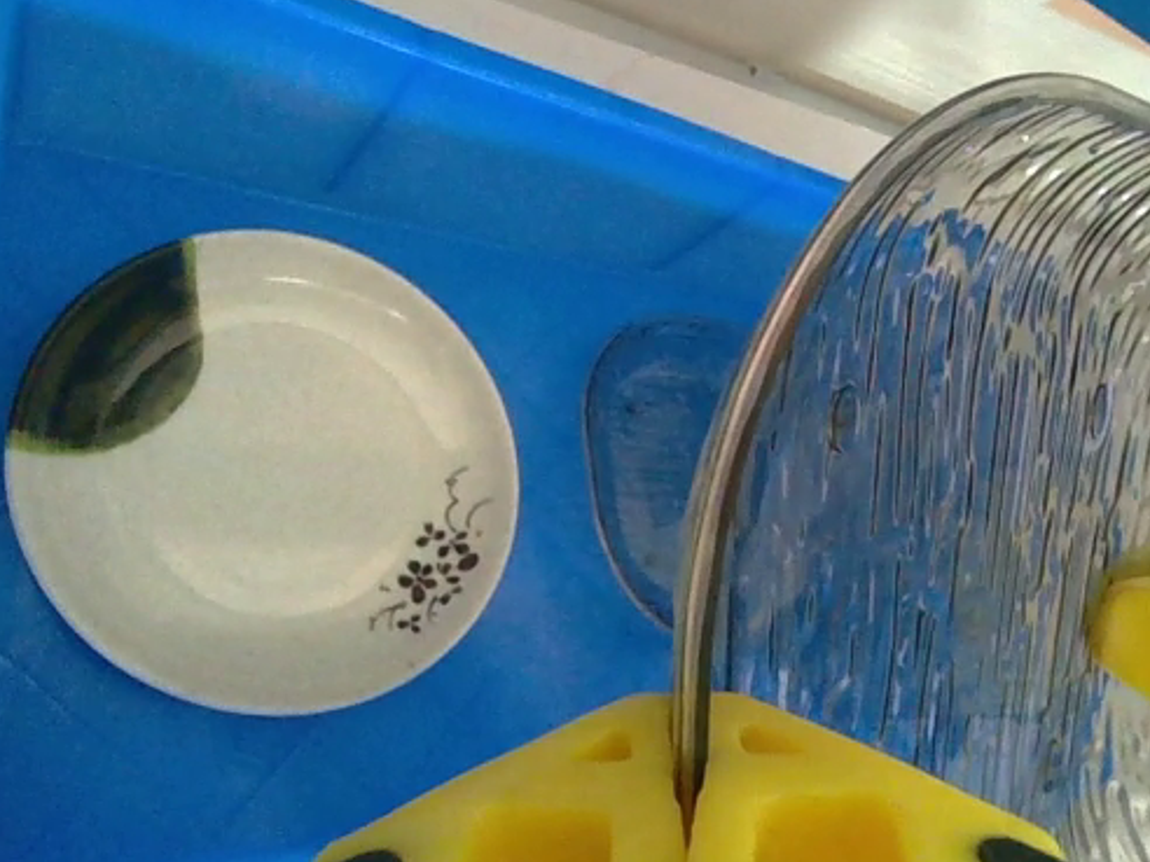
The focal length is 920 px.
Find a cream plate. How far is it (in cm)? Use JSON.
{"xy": [253, 466], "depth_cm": 28.4}
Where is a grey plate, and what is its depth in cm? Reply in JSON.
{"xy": [634, 459], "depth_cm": 37.5}
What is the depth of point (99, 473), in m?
0.25
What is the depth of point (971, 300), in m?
0.14
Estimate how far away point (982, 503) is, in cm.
14.8
